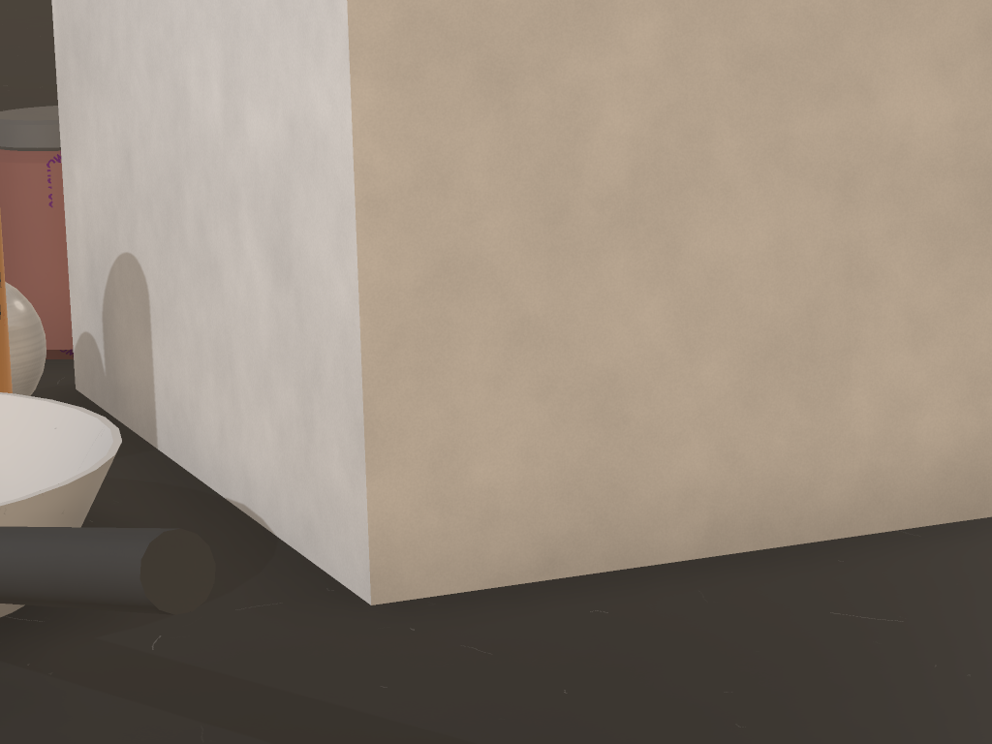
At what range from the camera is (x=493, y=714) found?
2.532 ft

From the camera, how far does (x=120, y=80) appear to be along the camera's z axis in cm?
111.4

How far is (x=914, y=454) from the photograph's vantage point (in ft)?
3.13

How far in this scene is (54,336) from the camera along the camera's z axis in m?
1.31

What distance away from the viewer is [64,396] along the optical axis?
1231 millimetres

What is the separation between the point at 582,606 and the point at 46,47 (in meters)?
2.55

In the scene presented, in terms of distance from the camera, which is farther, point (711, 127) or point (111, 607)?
point (711, 127)

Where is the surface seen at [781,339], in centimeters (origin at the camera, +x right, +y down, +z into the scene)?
(9.8, -1.1, 92.6)

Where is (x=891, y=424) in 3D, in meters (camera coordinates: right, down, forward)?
(0.139, 0.019, 0.949)

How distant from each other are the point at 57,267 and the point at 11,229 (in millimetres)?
30

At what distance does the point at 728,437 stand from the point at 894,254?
8.7cm

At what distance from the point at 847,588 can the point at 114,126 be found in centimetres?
40.6

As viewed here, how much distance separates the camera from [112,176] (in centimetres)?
114.3

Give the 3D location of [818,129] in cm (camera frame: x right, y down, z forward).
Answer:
(10.9, -8.2, 91.8)

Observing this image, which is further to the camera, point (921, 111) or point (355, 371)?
point (921, 111)

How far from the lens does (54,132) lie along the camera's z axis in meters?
1.29

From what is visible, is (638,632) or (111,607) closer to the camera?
(111,607)

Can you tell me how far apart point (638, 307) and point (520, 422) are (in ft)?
0.18

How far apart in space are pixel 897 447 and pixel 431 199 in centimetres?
20.0

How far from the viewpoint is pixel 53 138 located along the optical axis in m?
1.29

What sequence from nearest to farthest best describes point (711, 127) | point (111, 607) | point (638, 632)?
point (111, 607) < point (638, 632) < point (711, 127)

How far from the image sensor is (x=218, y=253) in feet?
3.30

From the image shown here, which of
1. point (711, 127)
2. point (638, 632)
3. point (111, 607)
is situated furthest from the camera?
point (711, 127)
